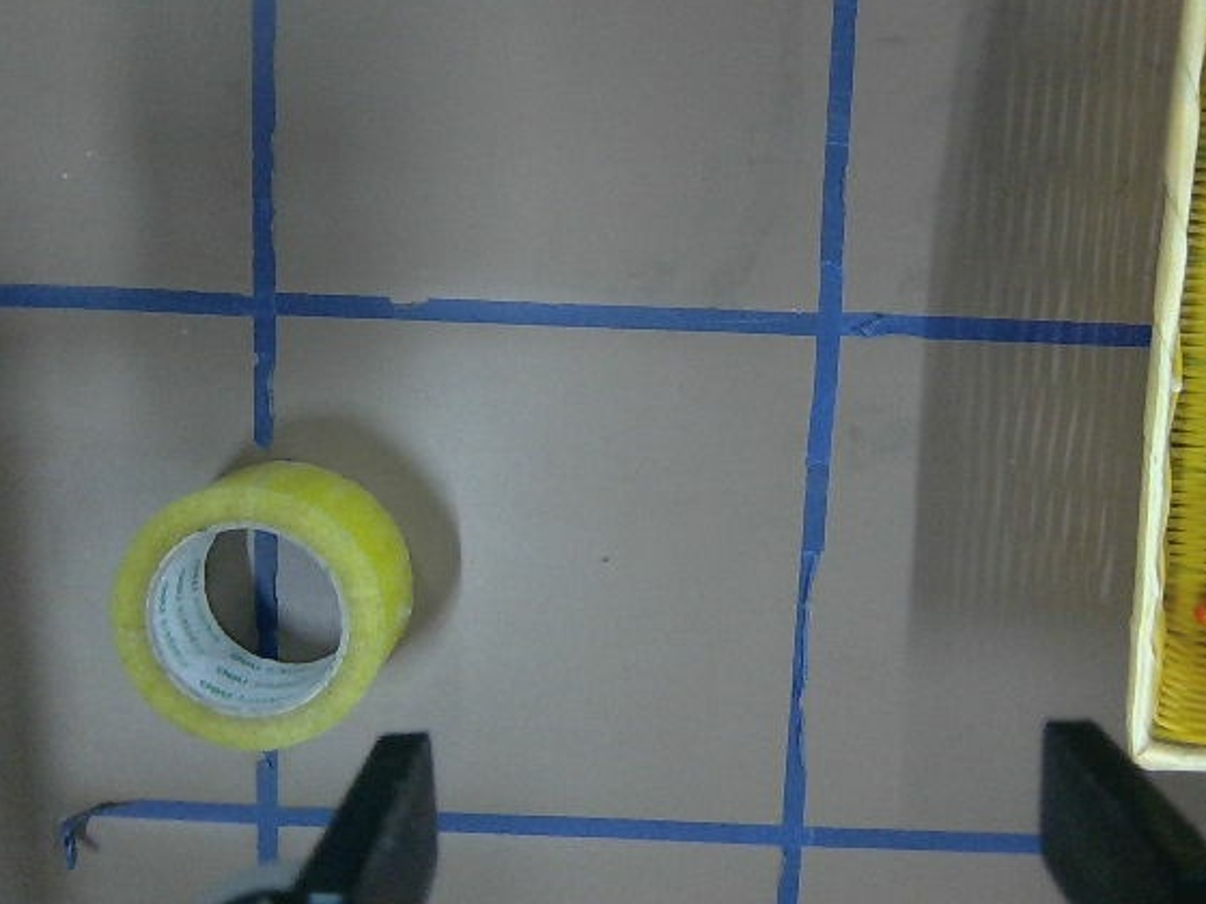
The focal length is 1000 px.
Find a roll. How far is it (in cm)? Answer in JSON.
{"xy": [225, 694], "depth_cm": 41.6}
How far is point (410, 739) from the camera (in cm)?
14.3
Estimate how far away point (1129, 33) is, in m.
0.414
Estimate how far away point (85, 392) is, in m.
0.438
